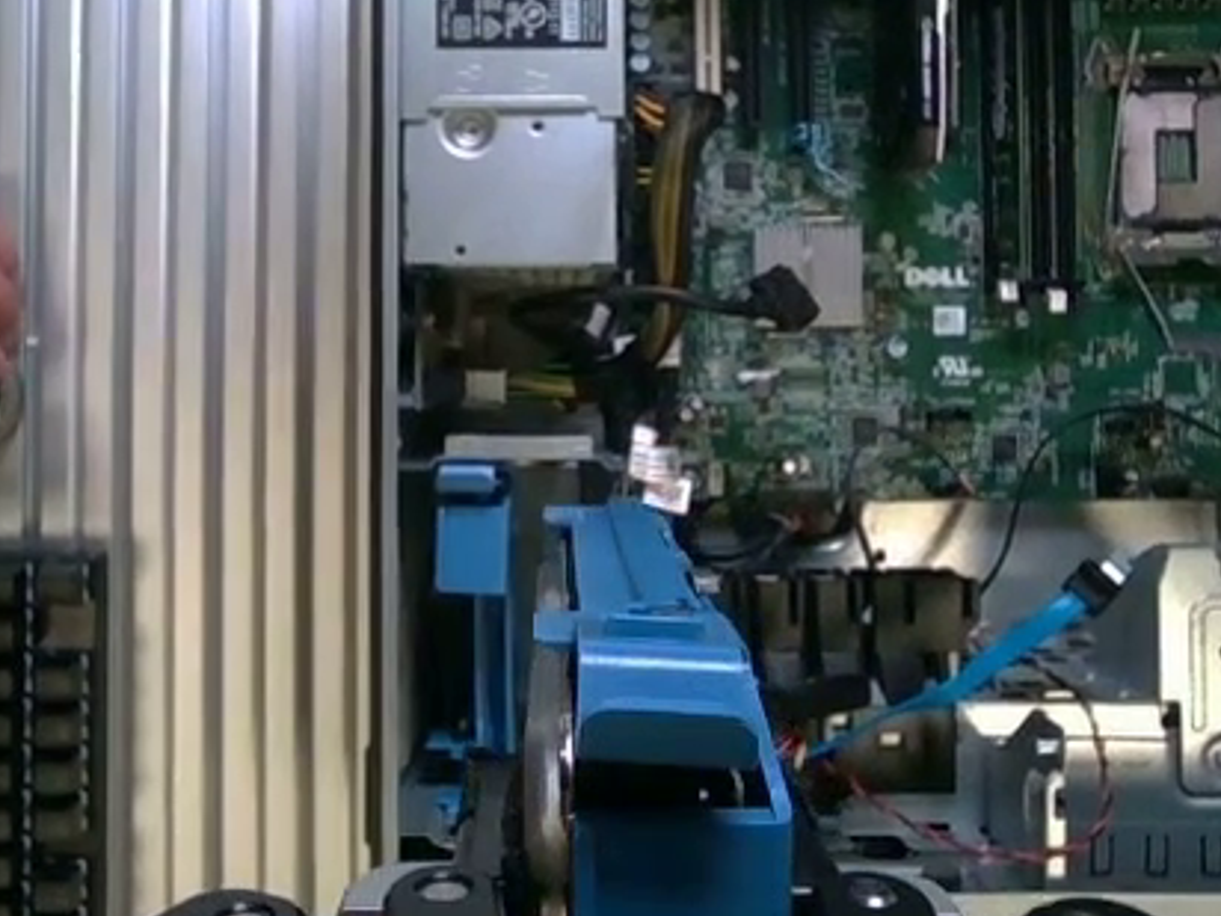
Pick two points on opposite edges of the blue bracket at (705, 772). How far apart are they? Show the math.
Physical span: about 1.8 cm
Edges: (576, 786), (780, 765)
Span in the image = sqrt((780 - 576)^2 + (786 - 765)^2) = 205 px
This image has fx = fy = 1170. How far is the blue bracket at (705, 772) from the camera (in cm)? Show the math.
Depth = focal length * physical span / span in the image = 1170 * 1.8 / 205 = 10.3 cm
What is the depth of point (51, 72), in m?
0.52
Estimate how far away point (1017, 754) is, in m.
0.38
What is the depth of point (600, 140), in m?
0.35
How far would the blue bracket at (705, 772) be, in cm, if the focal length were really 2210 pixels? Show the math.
Depth = focal length * physical span / span in the image = 2210 * 1.8 / 205 = 19.4 cm
